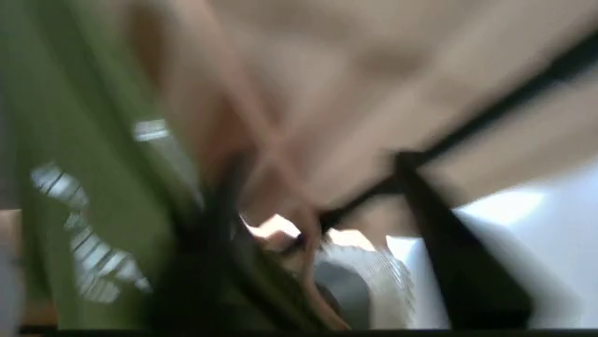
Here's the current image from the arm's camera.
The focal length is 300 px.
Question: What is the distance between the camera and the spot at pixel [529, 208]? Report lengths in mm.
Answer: 811 millimetres

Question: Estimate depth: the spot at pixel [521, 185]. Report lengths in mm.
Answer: 823 millimetres

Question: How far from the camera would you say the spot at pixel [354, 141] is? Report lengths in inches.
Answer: 26.9 inches

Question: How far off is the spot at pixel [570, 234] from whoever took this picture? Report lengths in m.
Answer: 0.725 metres

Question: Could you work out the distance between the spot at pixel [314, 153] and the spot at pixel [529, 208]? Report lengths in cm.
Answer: 61.5 centimetres

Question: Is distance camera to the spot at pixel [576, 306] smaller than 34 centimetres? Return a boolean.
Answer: false

